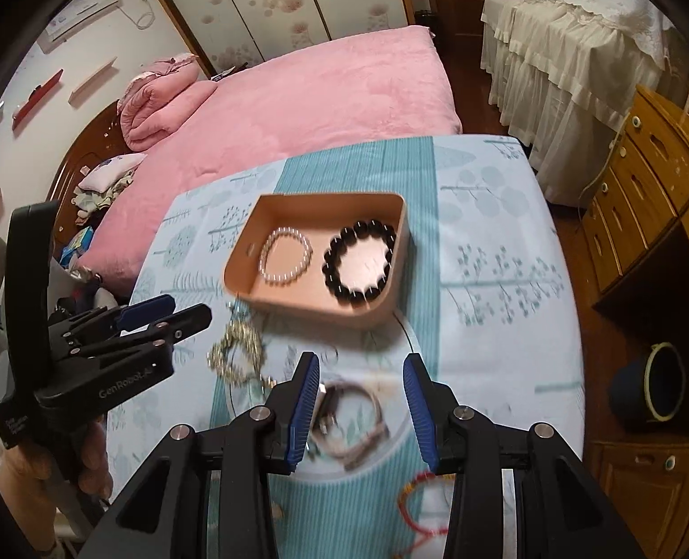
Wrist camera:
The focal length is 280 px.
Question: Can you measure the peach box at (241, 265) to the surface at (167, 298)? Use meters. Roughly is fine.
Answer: 0.11 meters

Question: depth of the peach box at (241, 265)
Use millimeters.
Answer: 294 millimeters

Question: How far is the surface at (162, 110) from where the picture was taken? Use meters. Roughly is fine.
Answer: 1.21 meters

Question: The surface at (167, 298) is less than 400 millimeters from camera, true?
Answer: yep

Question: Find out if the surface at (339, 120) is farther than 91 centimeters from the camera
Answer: nope

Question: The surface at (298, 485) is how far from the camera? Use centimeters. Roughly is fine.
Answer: 20 centimeters

